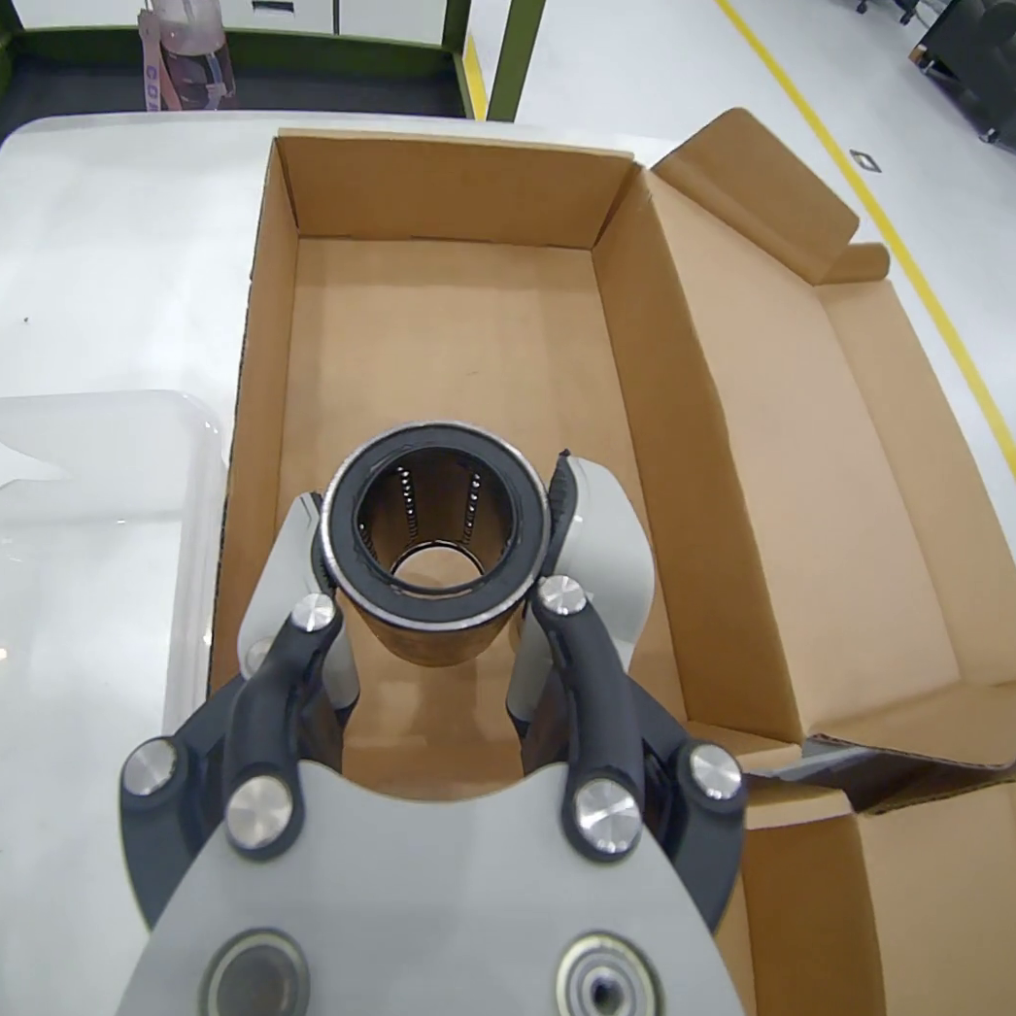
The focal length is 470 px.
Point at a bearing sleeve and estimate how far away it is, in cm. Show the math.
Pixel: (441, 602)
Edges: (352, 604), (529, 464)
Size in pixels = √((529 − 352)² + (604 − 464)²) = 226 px
Actual size ≈ 5.1 cm
Distance = focal length × actual size / size in pixels = 470 × 5.1 / 226 = 10.6 cm
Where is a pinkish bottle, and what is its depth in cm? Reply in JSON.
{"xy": [185, 64], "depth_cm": 51.8}
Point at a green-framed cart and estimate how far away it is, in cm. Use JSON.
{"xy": [333, 53], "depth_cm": 64.4}
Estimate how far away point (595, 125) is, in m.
1.351
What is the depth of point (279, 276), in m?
0.252
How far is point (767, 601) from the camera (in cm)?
18.3
